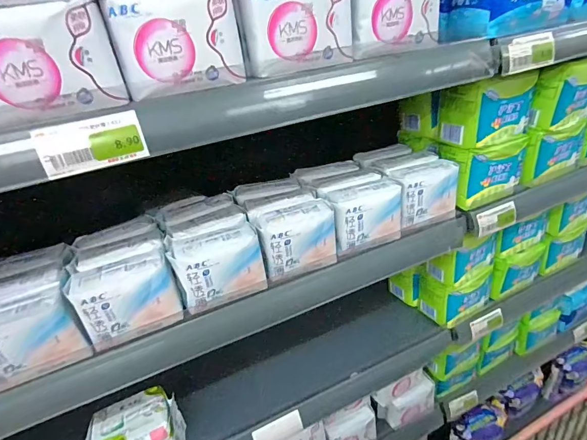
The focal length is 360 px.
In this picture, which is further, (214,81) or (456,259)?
(456,259)

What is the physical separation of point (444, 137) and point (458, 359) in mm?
473

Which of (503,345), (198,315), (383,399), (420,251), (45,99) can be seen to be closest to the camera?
(45,99)

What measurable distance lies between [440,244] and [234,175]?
380 mm

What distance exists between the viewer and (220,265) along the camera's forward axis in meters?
0.418

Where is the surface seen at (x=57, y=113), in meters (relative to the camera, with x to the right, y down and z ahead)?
(-0.192, -0.087, 0.294)

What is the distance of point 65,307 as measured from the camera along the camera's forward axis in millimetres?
367

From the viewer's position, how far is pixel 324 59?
1.195 feet

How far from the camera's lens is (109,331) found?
396 millimetres

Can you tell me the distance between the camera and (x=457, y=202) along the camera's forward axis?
1.822 feet

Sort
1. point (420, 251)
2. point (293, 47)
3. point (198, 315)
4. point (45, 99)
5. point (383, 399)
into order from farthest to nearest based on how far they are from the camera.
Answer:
point (383, 399) → point (420, 251) → point (198, 315) → point (293, 47) → point (45, 99)

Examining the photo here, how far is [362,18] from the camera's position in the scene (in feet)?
1.215

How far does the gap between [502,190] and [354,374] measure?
1.288ft

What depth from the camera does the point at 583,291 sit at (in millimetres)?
898

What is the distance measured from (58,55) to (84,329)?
27.2 centimetres

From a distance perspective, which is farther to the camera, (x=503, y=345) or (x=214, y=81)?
(x=503, y=345)

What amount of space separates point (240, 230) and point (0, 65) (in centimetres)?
25.8

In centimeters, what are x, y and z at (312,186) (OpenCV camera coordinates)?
(2.8, -4.9, 52.5)

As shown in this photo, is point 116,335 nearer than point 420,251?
Yes

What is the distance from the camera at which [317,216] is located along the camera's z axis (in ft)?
1.462

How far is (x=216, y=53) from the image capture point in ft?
1.057

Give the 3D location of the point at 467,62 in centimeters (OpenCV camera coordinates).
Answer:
(20.3, -18.4, 41.7)

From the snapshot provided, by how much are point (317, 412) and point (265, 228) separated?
352mm
